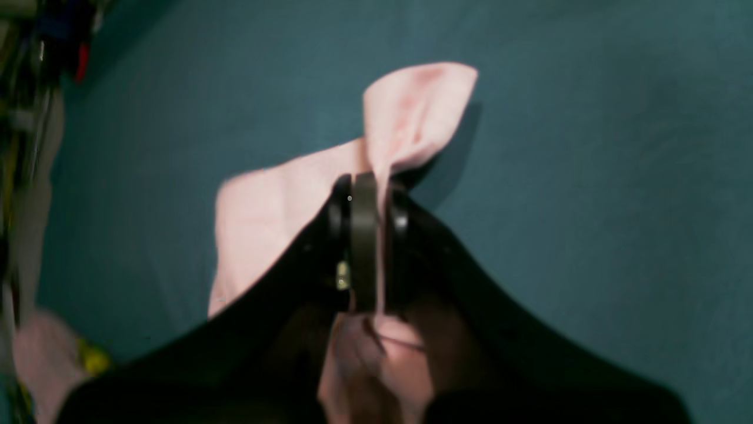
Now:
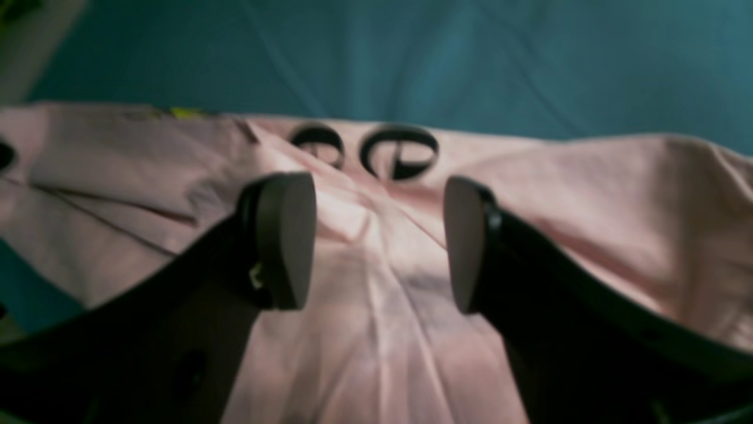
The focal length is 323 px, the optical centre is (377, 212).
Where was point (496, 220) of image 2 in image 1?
on the gripper
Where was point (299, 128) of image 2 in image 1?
out of view
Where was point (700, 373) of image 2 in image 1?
on the gripper
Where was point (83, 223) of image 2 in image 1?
out of view
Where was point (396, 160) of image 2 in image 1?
out of view
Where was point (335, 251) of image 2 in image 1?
out of view
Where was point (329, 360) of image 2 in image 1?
out of view
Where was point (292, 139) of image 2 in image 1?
out of view
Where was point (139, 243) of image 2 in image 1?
out of view
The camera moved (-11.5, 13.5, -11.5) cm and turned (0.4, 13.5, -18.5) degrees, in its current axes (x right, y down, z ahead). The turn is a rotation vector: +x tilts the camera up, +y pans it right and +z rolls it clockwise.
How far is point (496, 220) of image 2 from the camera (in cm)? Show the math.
Same point in image 1: it moves with the camera, so can't triangulate
Depth ≈ 7.8 cm
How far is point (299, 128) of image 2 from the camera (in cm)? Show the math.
Same point in image 1: out of view, so can't triangulate
Depth ≈ 22.7 cm
